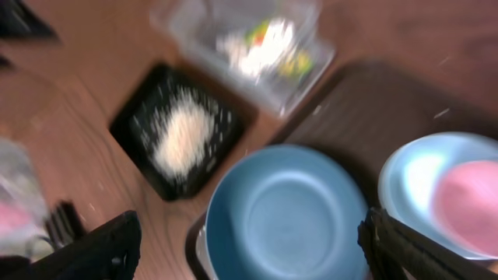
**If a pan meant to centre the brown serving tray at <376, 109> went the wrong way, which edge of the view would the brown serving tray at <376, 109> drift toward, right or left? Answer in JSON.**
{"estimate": "right"}

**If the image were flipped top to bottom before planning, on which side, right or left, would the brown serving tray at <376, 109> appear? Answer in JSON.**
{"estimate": "right"}

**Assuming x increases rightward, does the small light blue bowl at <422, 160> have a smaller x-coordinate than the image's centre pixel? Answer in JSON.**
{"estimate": "no"}

